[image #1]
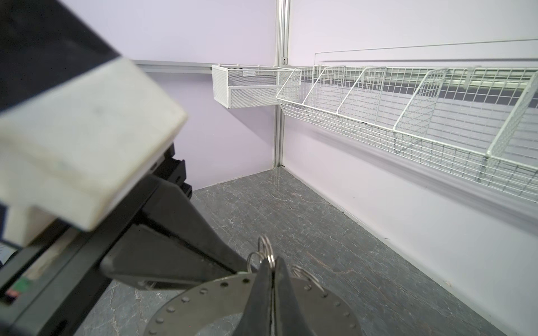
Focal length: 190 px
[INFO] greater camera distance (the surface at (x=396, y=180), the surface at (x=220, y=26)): The surface at (x=220, y=26)
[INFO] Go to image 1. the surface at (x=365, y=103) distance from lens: 486 mm
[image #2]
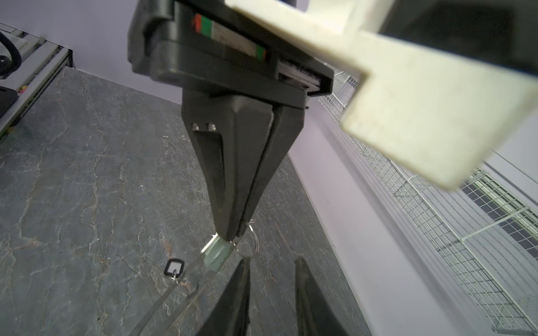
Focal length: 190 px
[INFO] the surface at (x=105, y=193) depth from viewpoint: 336 mm
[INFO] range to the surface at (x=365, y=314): 487 mm
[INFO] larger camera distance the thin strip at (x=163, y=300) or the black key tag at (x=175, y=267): The black key tag
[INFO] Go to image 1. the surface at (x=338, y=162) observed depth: 612 mm
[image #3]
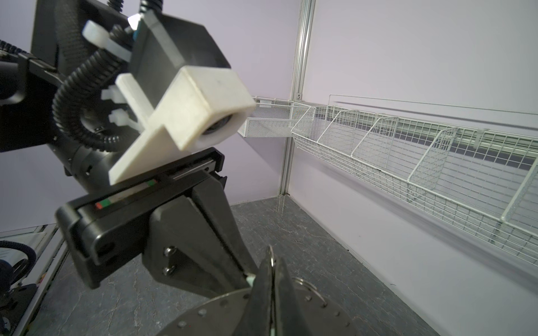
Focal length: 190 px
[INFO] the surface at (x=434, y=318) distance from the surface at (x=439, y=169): 310 mm
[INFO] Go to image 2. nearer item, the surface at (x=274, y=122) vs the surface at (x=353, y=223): The surface at (x=274, y=122)
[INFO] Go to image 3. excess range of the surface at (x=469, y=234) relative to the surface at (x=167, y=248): 270 mm
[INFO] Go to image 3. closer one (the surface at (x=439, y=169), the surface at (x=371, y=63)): The surface at (x=439, y=169)
